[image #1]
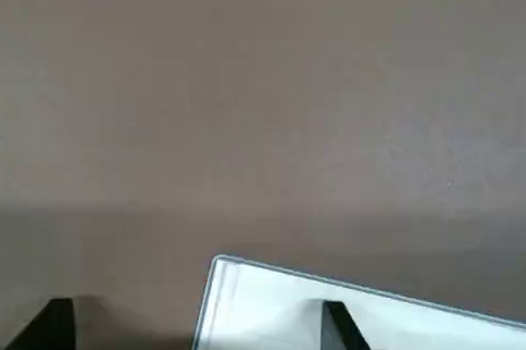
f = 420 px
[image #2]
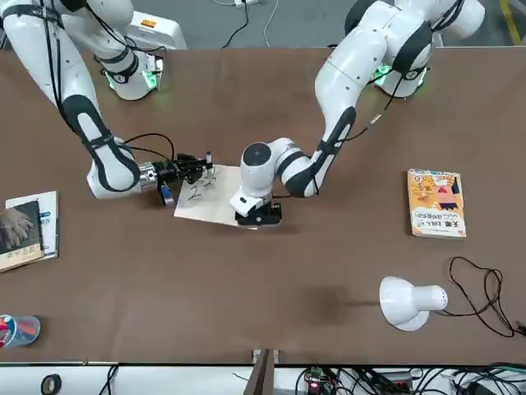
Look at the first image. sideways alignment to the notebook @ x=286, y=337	right 30 mm
